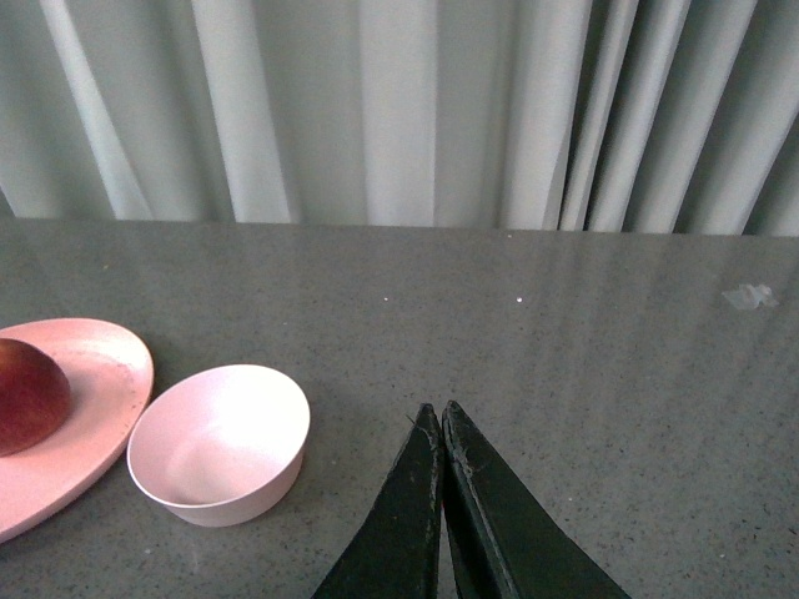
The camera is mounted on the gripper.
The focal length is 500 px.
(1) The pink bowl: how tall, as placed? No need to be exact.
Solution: About 4 cm.
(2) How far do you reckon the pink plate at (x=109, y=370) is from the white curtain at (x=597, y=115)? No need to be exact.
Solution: About 57 cm.
